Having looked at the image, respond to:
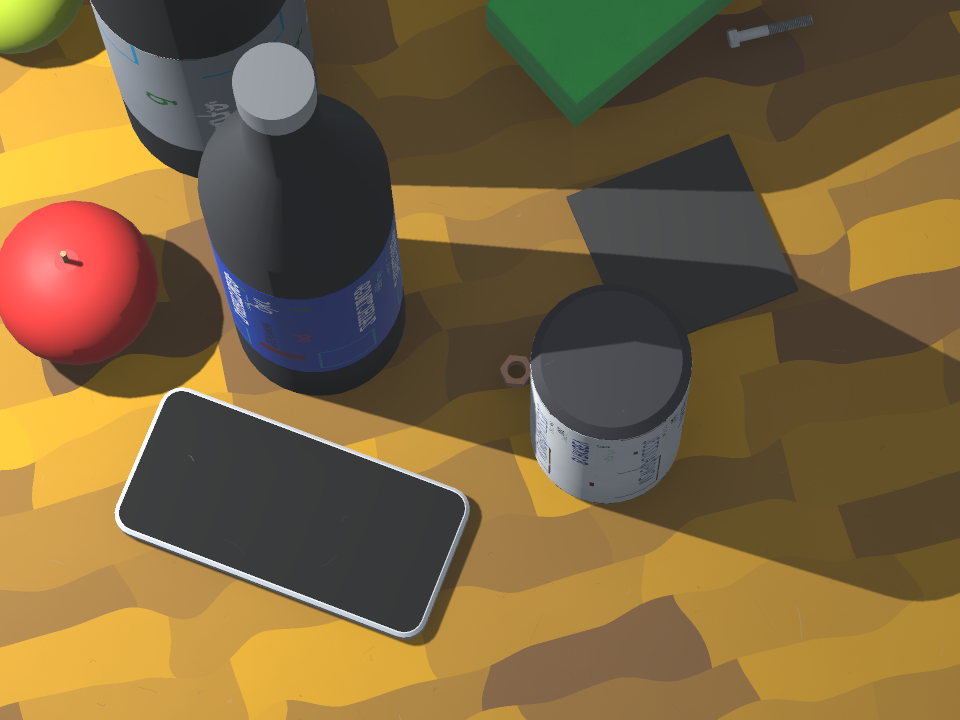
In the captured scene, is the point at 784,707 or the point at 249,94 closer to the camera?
the point at 249,94

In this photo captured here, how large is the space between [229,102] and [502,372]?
0.572 feet

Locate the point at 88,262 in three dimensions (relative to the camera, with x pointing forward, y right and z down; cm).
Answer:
(149.9, -16.8, -4.2)

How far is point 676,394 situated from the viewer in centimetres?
142.2

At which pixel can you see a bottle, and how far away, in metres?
[303, 228], 1.350 metres

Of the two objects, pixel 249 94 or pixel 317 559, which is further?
pixel 317 559

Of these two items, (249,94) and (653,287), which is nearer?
(249,94)

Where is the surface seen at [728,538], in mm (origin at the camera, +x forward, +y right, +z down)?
(1530, 109, 78)

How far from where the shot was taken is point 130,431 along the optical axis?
154.6cm

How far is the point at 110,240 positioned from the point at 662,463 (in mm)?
256

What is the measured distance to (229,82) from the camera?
1461 mm

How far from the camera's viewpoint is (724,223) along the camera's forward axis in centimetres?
156.5

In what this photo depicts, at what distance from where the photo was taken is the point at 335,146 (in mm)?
1337

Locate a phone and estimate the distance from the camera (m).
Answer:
(293, 513), 1.527 m

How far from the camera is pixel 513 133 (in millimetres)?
1581

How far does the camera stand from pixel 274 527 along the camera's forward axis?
5.004 feet

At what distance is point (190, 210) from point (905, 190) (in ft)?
1.05

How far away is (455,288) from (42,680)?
0.824ft

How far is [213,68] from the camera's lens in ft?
4.73
